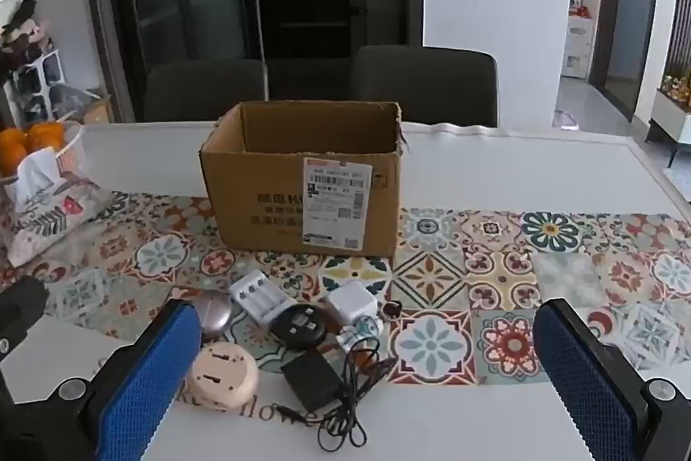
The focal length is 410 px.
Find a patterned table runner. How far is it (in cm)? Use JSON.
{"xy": [468, 275], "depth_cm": 49.1}
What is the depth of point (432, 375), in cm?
37.6
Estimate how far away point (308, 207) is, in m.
0.480
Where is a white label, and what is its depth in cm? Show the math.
Position in the image: (335, 188)
Edges: (303, 200), (366, 208)
Size in pixels = √((366 - 303)² + (208 - 200)²) = 64 px
Real size ≈ 7.4 cm
Depth = focal length · real size / size in pixels = 410 · 7.4 / 64 = 47.4 cm
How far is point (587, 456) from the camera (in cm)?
27.9
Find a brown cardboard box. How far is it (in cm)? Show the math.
Position in the image: (321, 132)
Edges: (298, 252), (301, 100)
Size in pixels = √((301 - 298)² + (252 - 100)²) = 152 px
Real size ≈ 21.2 cm
Depth = focal length · real size / size in pixels = 410 · 21.2 / 152 = 57.2 cm
